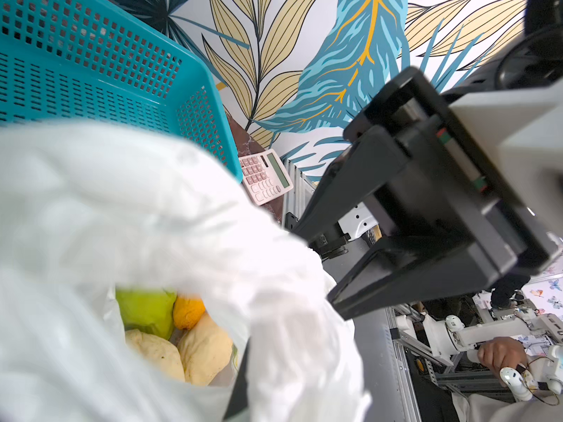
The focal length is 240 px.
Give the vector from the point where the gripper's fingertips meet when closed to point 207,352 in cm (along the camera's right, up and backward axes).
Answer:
(-7.9, -10.4, -17.4)

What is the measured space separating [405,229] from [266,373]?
0.117 meters

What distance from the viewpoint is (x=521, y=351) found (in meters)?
0.850

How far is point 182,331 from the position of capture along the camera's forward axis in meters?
0.288

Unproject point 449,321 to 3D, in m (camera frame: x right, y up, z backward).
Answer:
(0.638, -0.400, -0.972)

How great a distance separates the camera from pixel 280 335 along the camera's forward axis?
88 mm

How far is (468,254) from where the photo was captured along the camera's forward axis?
0.108 meters

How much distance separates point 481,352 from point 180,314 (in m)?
1.074

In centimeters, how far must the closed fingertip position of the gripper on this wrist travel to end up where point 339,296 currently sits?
5.6

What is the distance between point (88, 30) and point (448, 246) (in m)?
0.484

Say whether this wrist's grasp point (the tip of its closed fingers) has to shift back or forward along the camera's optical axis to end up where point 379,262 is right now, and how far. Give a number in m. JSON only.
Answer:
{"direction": "forward", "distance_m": 0.054}

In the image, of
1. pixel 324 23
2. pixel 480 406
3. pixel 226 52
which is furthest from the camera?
pixel 480 406

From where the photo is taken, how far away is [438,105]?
113 millimetres

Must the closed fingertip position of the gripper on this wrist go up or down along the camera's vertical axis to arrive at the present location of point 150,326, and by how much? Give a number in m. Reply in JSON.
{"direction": "down", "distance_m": 0.069}

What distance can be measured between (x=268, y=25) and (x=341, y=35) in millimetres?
166

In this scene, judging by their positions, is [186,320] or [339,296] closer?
[339,296]

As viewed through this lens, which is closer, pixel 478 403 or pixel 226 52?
pixel 226 52

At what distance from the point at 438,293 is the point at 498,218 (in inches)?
1.61

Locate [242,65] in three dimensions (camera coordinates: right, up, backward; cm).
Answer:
(-10.2, 34.6, -59.3)

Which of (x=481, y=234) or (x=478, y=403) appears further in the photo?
(x=478, y=403)

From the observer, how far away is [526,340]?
898 mm

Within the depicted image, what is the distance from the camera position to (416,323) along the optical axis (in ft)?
3.286

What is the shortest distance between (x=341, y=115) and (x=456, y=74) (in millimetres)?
268

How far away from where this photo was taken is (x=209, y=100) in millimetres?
425

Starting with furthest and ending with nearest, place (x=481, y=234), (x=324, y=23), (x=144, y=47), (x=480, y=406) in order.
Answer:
(x=480, y=406) → (x=324, y=23) → (x=144, y=47) → (x=481, y=234)

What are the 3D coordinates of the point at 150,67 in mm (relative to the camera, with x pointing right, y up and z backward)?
(-232, 238, -397)

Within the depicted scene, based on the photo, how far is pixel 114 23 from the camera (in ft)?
1.082
